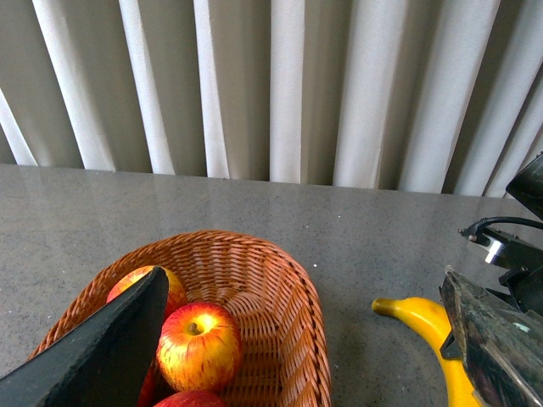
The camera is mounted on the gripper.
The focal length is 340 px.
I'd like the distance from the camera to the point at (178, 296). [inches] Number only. 12.7
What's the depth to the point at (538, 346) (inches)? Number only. 2.6
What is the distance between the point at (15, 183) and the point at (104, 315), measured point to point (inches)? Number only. 30.6
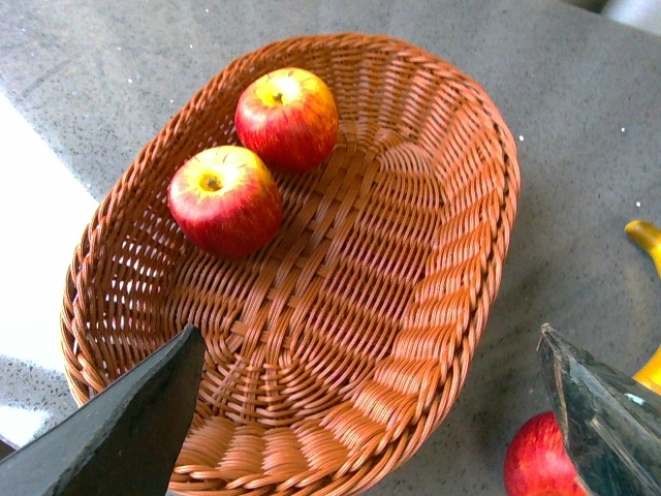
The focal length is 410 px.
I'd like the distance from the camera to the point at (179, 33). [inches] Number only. 17.1
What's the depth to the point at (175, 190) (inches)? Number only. 10.1
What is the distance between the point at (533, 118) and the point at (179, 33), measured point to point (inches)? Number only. 14.7
